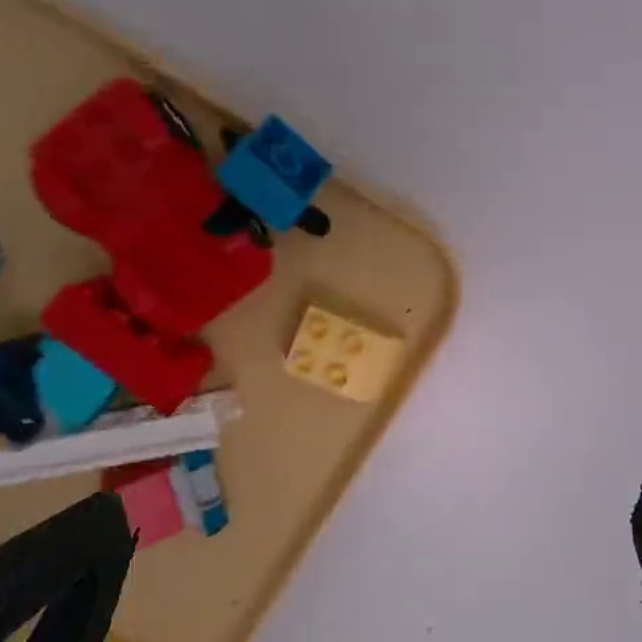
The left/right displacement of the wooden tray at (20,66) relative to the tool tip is 148 mm left.
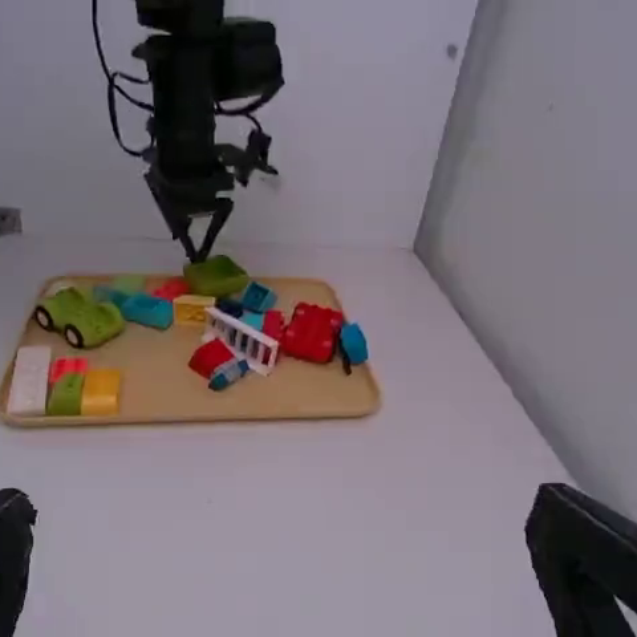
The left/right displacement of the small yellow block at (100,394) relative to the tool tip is 172 mm left.
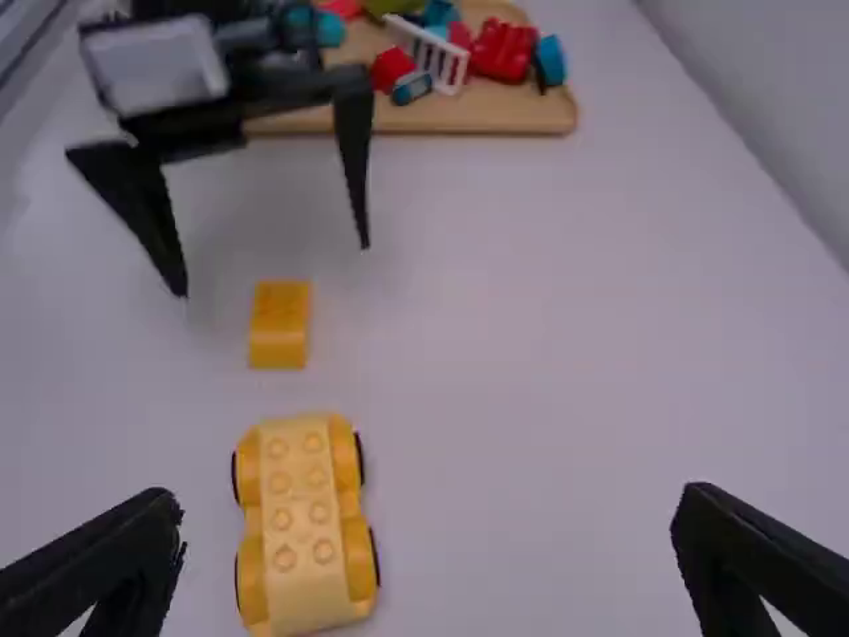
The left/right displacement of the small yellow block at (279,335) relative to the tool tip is 85 mm left.
